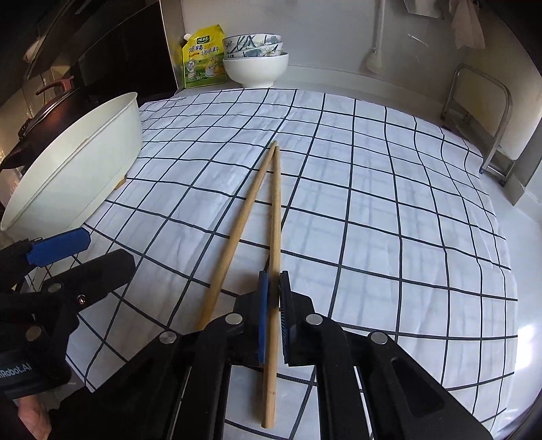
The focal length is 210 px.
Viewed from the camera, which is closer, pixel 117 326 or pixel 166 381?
pixel 166 381

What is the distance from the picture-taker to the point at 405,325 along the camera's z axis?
10.4 cm

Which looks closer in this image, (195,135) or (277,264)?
(277,264)

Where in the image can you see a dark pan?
(44, 115)

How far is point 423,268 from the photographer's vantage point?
0.410ft

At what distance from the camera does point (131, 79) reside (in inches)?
14.99

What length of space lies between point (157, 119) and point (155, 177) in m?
0.20

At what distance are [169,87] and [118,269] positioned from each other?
1.802 feet

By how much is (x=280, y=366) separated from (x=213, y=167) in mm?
181

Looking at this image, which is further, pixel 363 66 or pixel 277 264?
pixel 363 66

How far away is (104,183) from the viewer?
0.538 feet

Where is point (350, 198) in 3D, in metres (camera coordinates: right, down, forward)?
(0.067, -0.028, 0.167)

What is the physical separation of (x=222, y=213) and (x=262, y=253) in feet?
0.16

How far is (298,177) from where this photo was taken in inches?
7.20

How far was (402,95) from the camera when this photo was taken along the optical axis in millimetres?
324

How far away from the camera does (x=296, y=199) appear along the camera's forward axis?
0.17 m

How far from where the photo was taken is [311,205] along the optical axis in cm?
16.4

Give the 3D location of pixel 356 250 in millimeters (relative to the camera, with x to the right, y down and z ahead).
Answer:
(60, 14, 139)
